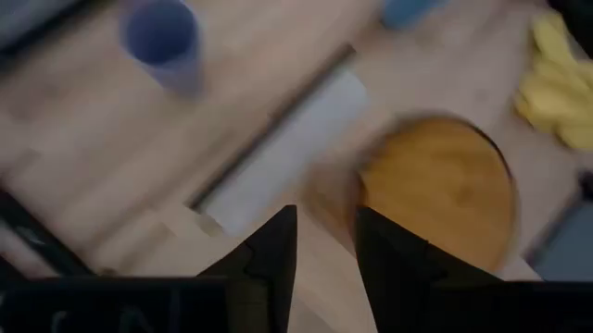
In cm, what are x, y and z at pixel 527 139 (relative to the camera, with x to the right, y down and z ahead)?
(41.2, -5.4, 53.3)

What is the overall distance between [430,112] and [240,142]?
31.3 centimetres

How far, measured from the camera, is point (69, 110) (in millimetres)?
383

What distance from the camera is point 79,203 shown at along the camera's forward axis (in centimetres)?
38.0

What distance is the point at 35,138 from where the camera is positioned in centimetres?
37.4

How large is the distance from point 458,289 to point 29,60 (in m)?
0.517

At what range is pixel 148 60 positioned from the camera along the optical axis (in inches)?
13.43

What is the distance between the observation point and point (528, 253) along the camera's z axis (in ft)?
1.714

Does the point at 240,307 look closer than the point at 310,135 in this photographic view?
Yes

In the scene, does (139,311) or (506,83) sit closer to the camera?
(139,311)

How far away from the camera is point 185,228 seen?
15.97 inches

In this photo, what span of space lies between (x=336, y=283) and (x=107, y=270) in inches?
12.32

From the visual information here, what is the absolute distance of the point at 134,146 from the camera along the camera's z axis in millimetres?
397

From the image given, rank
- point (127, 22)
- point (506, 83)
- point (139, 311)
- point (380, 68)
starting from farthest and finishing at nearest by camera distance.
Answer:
point (506, 83) → point (380, 68) → point (127, 22) → point (139, 311)

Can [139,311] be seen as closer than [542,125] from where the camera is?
Yes

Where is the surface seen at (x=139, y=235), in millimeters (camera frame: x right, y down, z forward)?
(-210, 87, 393)

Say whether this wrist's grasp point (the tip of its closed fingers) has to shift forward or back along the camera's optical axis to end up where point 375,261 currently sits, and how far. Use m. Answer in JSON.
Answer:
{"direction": "back", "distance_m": 0.026}

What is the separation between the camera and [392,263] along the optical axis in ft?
0.236

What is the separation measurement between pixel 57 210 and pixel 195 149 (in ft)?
0.603

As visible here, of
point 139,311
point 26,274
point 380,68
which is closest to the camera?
point 139,311

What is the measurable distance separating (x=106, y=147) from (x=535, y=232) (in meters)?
0.702

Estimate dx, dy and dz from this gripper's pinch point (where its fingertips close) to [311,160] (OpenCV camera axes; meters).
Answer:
(0.003, -0.028, 0.185)

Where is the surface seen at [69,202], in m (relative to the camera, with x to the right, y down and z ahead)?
(-0.292, 0.042, 0.378)

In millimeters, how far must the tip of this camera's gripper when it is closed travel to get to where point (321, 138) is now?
196

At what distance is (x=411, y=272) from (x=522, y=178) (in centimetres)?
59.6

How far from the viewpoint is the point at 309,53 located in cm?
45.5

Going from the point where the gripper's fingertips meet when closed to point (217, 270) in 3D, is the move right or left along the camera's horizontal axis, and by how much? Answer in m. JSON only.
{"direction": "left", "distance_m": 0.027}
